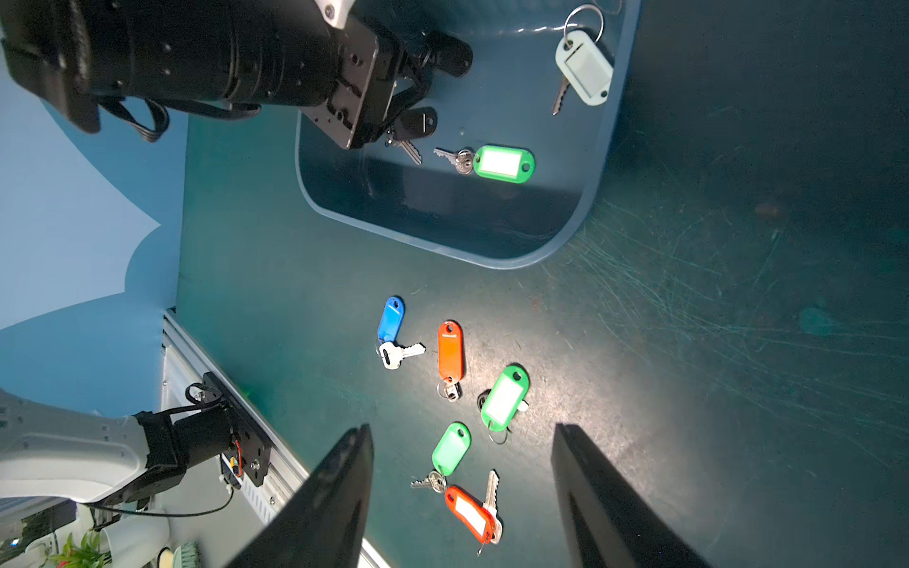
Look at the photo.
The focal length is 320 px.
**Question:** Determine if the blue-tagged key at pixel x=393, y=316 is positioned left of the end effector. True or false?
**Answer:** True.

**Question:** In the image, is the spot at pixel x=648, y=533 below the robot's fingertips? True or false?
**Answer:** True.

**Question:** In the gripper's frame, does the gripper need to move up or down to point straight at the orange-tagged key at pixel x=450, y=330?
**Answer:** Down.

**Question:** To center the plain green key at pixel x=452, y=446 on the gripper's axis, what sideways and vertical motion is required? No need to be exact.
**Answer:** 1 cm left / 16 cm down.

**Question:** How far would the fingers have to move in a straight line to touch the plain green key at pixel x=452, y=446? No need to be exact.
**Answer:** 20 cm.

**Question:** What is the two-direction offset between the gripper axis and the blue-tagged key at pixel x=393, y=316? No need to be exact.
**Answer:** 6 cm left / 8 cm down.

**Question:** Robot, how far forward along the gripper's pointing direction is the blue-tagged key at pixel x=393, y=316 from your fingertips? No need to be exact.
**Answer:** 19 cm.

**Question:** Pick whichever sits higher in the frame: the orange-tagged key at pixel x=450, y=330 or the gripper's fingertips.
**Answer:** The orange-tagged key at pixel x=450, y=330.

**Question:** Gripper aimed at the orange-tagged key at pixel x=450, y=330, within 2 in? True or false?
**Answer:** False.

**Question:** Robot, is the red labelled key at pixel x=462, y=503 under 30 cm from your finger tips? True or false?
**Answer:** True.

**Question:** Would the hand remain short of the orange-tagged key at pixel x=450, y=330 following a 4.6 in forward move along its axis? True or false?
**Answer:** True.

